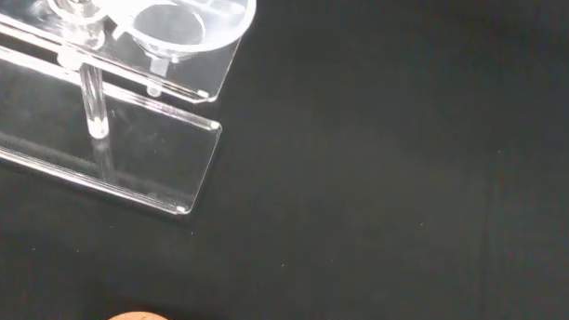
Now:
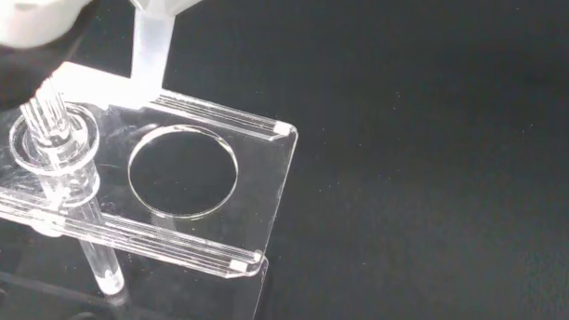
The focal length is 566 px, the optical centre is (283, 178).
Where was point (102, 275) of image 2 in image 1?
[92, 119]
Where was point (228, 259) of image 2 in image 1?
[195, 90]
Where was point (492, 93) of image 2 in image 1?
[415, 17]
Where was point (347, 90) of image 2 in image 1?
[298, 1]
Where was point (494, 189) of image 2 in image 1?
[403, 92]
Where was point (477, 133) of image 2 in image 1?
[397, 48]
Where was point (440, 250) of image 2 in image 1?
[354, 133]
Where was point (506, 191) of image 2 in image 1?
[412, 94]
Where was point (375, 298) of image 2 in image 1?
[300, 162]
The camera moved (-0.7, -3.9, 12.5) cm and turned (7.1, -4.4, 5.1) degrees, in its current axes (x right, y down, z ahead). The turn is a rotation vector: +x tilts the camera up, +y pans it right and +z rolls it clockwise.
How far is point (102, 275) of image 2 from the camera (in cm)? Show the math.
Same point in image 1: (92, 119)
Lens distortion: small
With the camera's turn undone = (92, 119) rotated by (-7.1, 4.4, -5.1) degrees = (139, 205)
Disparity in y = 205 − 275 = -70 px
Pixels from centre = 205 − 178 = 27 px
Depth = (focal length × move down − pixels from centre × move ahead) / disparity = (566 × (-3.9) − 27 × 12.5) / (-70) = (-2207.4 − 337.5) / (-70) = -2544.9 / (-70) = 36.4 cm
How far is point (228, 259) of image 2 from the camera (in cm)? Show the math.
Same point in image 1: (195, 90)
Lens distortion: small
With the camera's turn undone = (195, 90) rotated by (-7.1, 4.4, -5.1) degrees = (236, 167)
Disparity in y = 167 − 259 = -92 px
Pixels from centre = 167 − 178 = -11 px
Depth = (focal length × move down − pixels from centre × move ahead) / disparity = (566 × (-3.9) − (-11) × 12.5) / (-92) = (-2207.4 − (-137.5)) / (-92) = -2069.9 / (-92) = 22.5 cm
